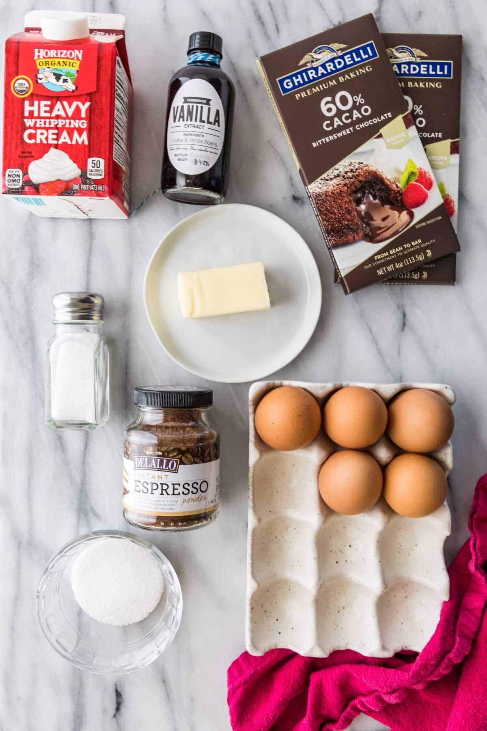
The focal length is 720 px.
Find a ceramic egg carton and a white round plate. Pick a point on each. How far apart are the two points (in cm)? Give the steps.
Ceramic egg carton: pixel (338, 552), depth ≈ 47.5 cm
White round plate: pixel (244, 329), depth ≈ 49.4 cm
Offset across the image ≈ 16.1 cm
Depth offset = 49.4 − 47.5 = 1.9 cm
Total distance = √(offset across the image² + depth offset²) = √(16.1² + 1.9²) = 16.2 cm
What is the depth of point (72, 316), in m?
0.478
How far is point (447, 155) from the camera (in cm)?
49.2
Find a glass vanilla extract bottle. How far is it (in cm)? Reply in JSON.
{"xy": [199, 126], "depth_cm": 45.7}
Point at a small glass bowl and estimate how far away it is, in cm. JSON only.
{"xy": [94, 633], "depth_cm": 49.9}
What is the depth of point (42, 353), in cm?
50.3
